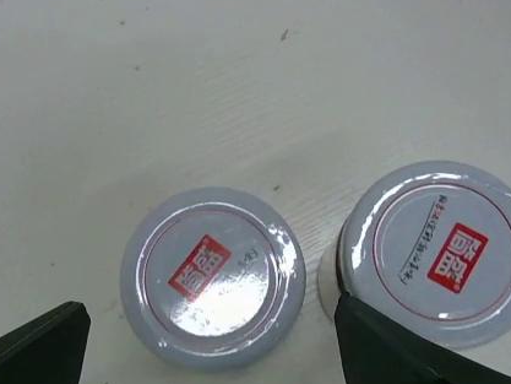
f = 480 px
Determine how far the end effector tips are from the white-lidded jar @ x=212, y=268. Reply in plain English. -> Measured at the fingertips, my distance to the white-lidded jar @ x=212, y=268 is 1.5 centimetres.
